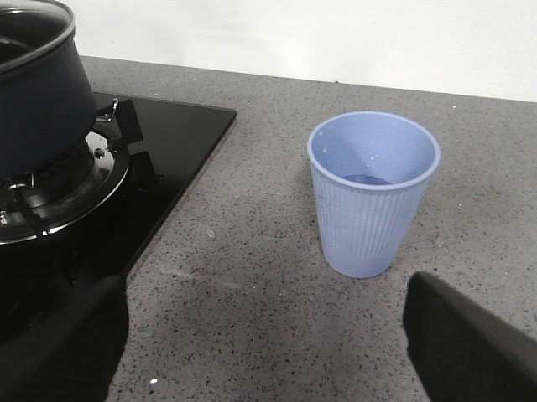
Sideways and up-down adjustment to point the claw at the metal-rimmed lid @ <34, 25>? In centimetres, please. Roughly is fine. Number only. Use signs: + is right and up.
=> (-20, 8)
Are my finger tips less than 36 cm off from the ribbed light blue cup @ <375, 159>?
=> yes
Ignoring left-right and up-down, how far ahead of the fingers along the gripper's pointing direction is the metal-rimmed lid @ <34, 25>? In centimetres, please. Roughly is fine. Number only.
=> 30
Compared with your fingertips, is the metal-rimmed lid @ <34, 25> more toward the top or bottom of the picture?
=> top
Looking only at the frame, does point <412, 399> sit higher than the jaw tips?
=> no
